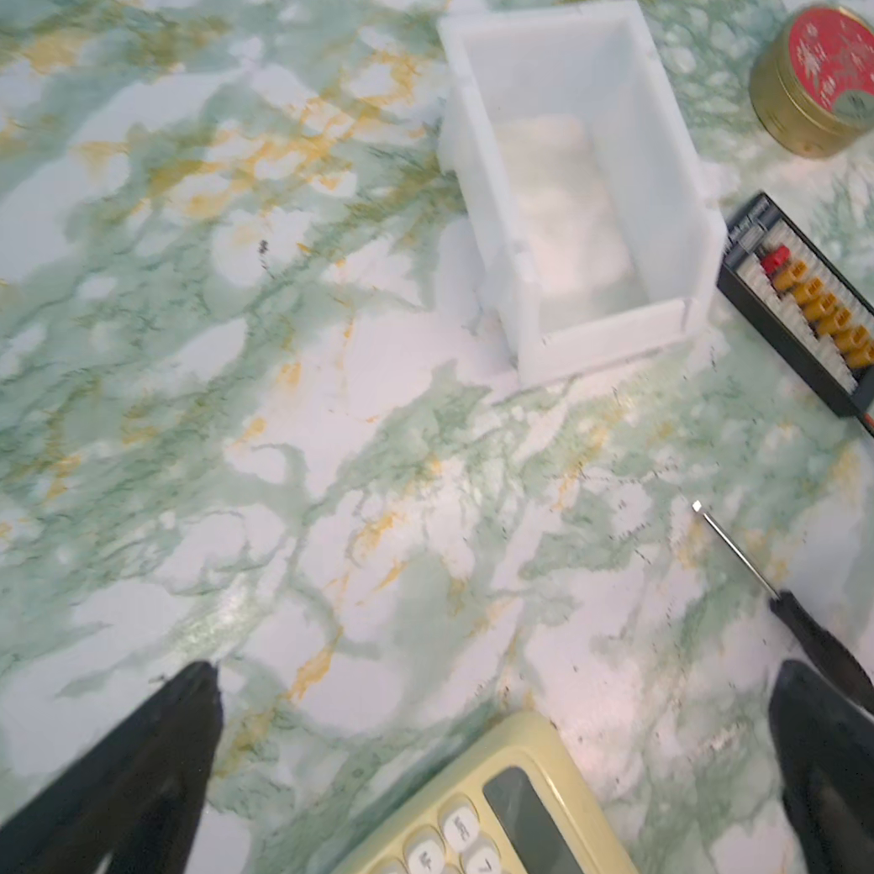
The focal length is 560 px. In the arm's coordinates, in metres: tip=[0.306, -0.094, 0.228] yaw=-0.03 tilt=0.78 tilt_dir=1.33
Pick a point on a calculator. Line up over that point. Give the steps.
Calculator: at (504, 834)
Where the gripper would land: (398, 594)
Offset right in the picture ≈ 0.052 m
Offset up in the picture ≈ -0.098 m
Picture right, in the arm's axes = (cos(yaw), sin(yaw)) = (cos(-0.03), sin(-0.03)) = (1.000, -0.030)
Picture up, in the arm's axes = (-sin(yaw), cos(yaw)) = (0.030, 1.000)
Move = offset right * picture right + offset up * picture up = 0.052 * (1.000, -0.030) + (-0.098) * (0.030, 1.000) = (0.049, -0.100) m
Target = tip + move = (0.306, -0.094) + (0.049, -0.100) = (0.355, -0.194) m
Distance to move = sqrt(0.049^2 + (-0.100)^2) = 0.111 m
Lined up to begin with (within 0.02 m)? 0.111 >= 0.02, so no
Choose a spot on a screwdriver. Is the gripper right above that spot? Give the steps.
Screwdriver: at (829, 656)
Where the gripper would land: (398, 594)
Offset right in the picture ≈ 0.246 m
Offset up in the picture ≈ -0.037 m
Picture right, in the arm's axes = (cos(yaw), sin(yaw)) = (cos(-0.03), sin(-0.03)) = (1.000, -0.030)
Picture up, in the arm's axes = (-sin(yaw), cos(yaw)) = (0.030, 1.000)
Move = offset right * picture right + offset up * picture up = 0.246 * (1.000, -0.030) + (-0.037) * (0.030, 1.000) = (0.245, -0.044) m
Target = tip + move = (0.306, -0.094) + (0.245, -0.044) = (0.551, -0.138) m
Distance to move = sqrt(0.245^2 + (-0.044)^2) = 0.249 m
Lined up (within 0.02 m)? 0.249 >= 0.02, so no
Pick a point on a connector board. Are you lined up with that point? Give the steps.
Connector board: at (790, 292)
Where the gripper would land: (398, 594)
Offset right in the picture ≈ 0.252 m
Offset up in the picture ≈ 0.174 m
Picture right, in the arm's axes = (cos(yaw), sin(yaw)) = (cos(-0.03), sin(-0.03)) = (1.000, -0.030)
Picture up, in the arm's axes = (-sin(yaw), cos(yaw)) = (0.030, 1.000)
Move = offset right * picture right + offset up * picture up = 0.252 * (1.000, -0.030) + 0.174 * (0.030, 1.000) = (0.257, 0.166) m
Target = tip + move = (0.306, -0.094) + (0.257, 0.166) = (0.563, 0.072) m
Distance to move = sqrt(0.257^2 + 0.166^2) = 0.306 m
Lined up (within 0.02 m)? 0.306 >= 0.02, so no
